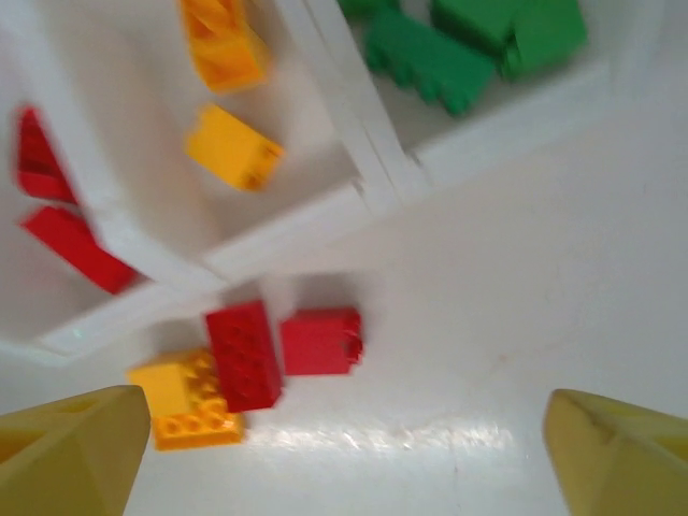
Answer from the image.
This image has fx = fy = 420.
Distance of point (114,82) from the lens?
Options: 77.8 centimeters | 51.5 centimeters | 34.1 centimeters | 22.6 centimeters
22.6 centimeters
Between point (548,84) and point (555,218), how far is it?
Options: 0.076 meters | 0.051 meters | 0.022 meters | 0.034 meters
0.076 meters
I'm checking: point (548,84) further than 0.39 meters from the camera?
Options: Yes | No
No
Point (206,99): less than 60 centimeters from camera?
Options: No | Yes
Yes
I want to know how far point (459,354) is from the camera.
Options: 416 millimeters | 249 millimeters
249 millimeters
